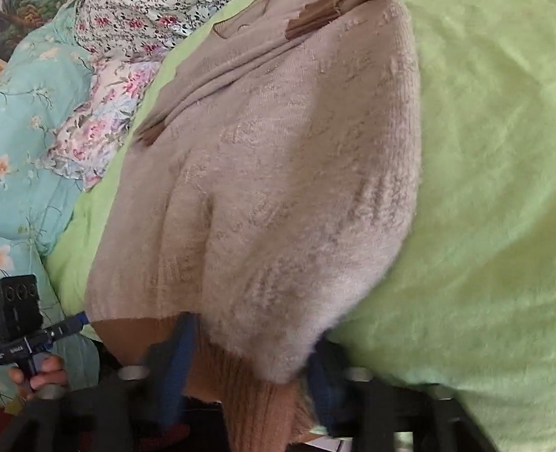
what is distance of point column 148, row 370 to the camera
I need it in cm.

That's 7.2 centimetres.

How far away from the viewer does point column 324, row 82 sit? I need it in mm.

It's about 187 millimetres away.

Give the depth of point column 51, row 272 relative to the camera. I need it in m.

I'd estimate 0.534 metres.

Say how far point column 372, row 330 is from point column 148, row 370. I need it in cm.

Straight line: 7.1 centimetres.

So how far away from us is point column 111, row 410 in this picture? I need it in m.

It's 0.053 metres away.

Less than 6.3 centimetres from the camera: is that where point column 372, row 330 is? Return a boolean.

false

